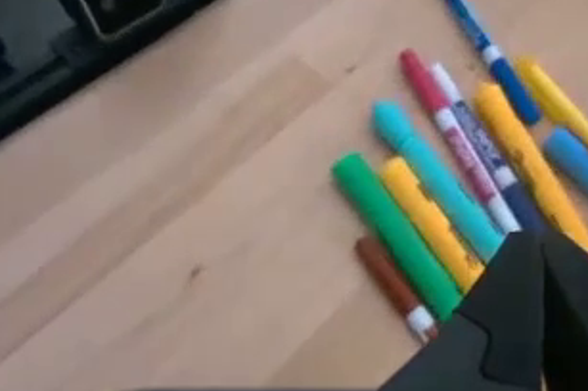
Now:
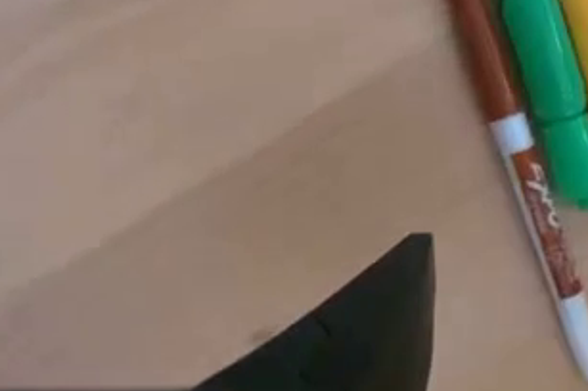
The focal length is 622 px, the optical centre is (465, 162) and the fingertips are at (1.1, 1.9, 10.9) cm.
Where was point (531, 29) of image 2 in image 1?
[412, 258]
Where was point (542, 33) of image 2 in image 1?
[420, 257]
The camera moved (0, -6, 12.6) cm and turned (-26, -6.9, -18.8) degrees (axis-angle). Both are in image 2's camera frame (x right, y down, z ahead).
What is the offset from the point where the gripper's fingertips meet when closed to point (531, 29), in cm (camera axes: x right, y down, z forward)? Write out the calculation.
Match in image 1: (412, 258)
Lens distortion: small
Corrected for the turn = (412, 258) rotated by (26, 6.9, 18.8) degrees = (505, -36)
Shift in y = -36 - 29 = -65 px
Pixels from centre = -36 - 162 = -198 px
Depth = (focal length * move down - pixels from centre * move ahead) / shift = (622 * (-6) - (-198) * 12.6) / (-65) = (-3732 - (-2494.8)) / (-65) = -1237.2 / (-65) = 19.0 cm
Right of the camera = (x - centre x) * depth / focal length = (531 - 465) * 19.0 / 622 = 2.0 cm
Down from the camera = (y - centre y) * depth / focal length = (29 - 162) * 19.0 / 622 = -4.1 cm
From the fingertips = (right, down, depth) - fingertips = (2.0, -4.1, 19.0) - (1.1, 1.9, 10.9) = (0.9, -6.0, 8.1) cm
Would closing now pinch that exact spot? no
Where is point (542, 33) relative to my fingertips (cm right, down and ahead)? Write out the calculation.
Match in image 1: (420, 257)
Lens distortion: small
Corrected for the turn = (420, 257) rotated by (26, 6.9, 18.8) degrees = (513, -35)
Shift in y = -35 - 33 = -68 px
Pixels from centre = -35 - 162 = -197 px
Depth = (focal length * move down - pixels from centre * move ahead) / shift = (622 * (-6) - (-197) * 12.6) / (-68) = (-3732 - (-2482.2)) / (-68) = -1249.8 / (-68) = 18.4 cm
Right of the camera = (x - centre x) * depth / focal length = (542 - 465) * 18.4 / 622 = 2.3 cm
Down from the camera = (y - centre y) * depth / focal length = (33 - 162) * 18.4 / 622 = -3.8 cm
From the fingertips = (right, down, depth) - fingertips = (2.3, -3.8, 18.4) - (1.1, 1.9, 10.9) = (1.2, -5.7, 7.5) cm
Would closing now pinch that exact spot? no
